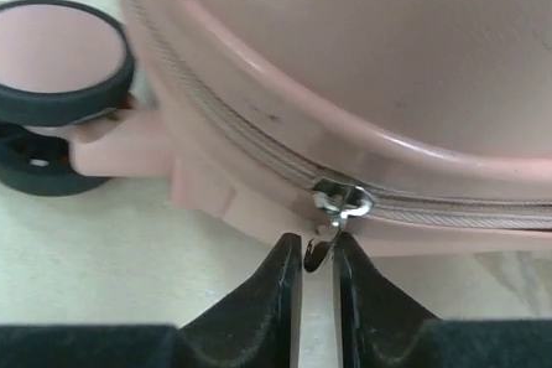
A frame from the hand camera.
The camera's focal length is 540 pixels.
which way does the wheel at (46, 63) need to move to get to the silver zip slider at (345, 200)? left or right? right
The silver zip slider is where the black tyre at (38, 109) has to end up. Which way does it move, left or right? right
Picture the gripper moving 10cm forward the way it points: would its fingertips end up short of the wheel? no
